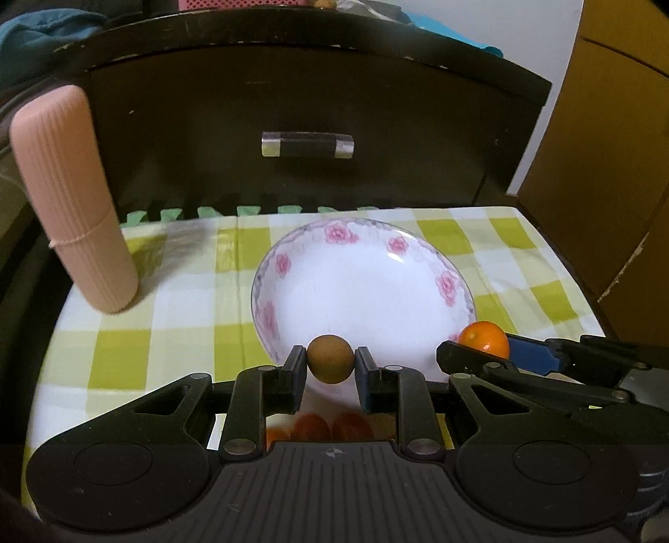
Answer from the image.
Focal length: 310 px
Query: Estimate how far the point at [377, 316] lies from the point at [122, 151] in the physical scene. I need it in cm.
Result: Roughly 30.7 centimeters.
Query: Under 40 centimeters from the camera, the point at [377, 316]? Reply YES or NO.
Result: YES.
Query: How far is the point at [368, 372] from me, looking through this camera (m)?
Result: Roughly 0.113 meters.
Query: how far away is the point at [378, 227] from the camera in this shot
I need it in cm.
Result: Roughly 29.6 centimeters.
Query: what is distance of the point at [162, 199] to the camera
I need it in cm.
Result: Roughly 30.7 centimeters.
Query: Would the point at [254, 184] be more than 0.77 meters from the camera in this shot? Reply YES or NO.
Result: NO.
